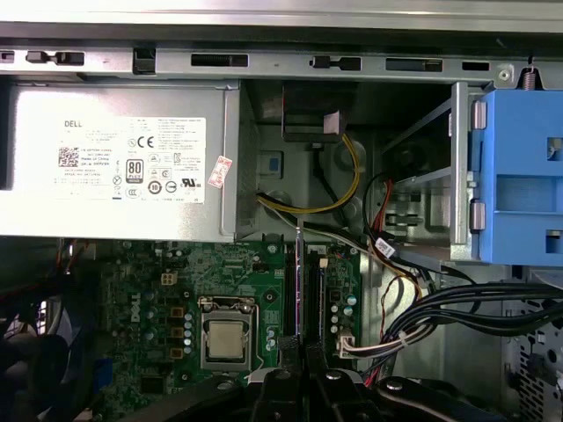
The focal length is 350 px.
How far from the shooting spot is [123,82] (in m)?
0.173

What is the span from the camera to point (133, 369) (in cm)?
31.2

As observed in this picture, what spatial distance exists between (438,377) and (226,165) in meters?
0.294

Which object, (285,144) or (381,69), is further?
(285,144)

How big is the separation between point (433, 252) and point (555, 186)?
67mm

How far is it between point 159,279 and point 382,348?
19.7 centimetres

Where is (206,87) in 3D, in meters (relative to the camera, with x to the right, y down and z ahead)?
(-0.036, -0.063, 0.173)

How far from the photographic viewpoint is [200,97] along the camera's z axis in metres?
0.173

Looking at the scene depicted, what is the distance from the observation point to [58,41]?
164 mm

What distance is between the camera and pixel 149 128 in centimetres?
17.3

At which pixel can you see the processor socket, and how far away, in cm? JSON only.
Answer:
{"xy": [228, 339], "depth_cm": 30.7}

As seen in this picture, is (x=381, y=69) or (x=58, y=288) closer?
(x=381, y=69)

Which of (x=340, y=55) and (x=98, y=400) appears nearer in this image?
(x=340, y=55)

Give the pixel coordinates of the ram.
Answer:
(299, 280)

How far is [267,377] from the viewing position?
0.364 feet

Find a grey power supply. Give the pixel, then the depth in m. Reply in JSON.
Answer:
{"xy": [114, 158], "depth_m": 0.174}

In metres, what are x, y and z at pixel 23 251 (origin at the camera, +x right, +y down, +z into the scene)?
(-0.159, 0.023, 0.215)

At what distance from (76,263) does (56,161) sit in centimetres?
11.7

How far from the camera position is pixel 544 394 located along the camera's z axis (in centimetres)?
29.1

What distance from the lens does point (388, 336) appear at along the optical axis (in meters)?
0.256
